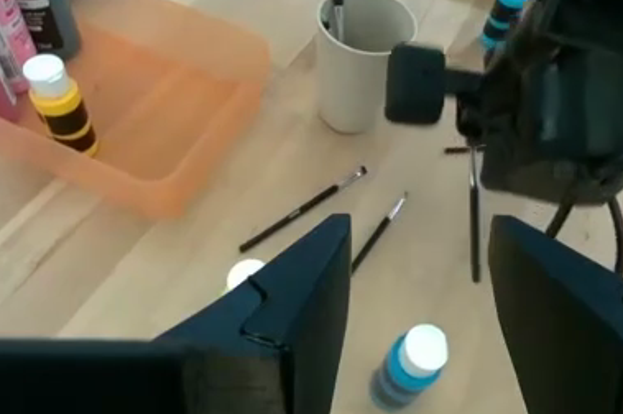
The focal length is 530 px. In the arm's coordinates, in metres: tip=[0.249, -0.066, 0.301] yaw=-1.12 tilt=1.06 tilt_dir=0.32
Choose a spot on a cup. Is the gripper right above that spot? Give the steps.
Cup: at (377, 18)
Where the gripper would land: below the image
Offset right in the image ~ 0.043 m
Offset up in the image ~ 0.346 m
Image right, in the arm's axes = (cos(yaw), sin(yaw)) = (cos(-1.12), sin(-1.12)) = (0.436, -0.900)
Image up, in the arm's axes = (-sin(yaw), cos(yaw)) = (0.900, 0.436)
Move = offset right * image right + offset up * image up = 0.043 * (0.436, -0.900) + 0.346 * (0.900, 0.436) = (0.330, 0.112) m
New position = tip + move = (0.249, -0.066) + (0.330, 0.112) = (0.579, 0.046) m
Distance to move = sqrt(0.330**2 + 0.112**2) = 0.348 m
Lined up (within 0.02 m)? 0.348 >= 0.02, so no
